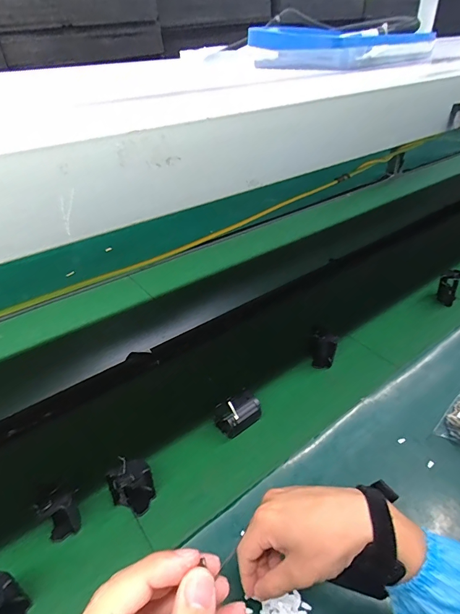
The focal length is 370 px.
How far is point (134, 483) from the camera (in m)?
0.470
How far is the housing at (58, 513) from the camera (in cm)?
46.7
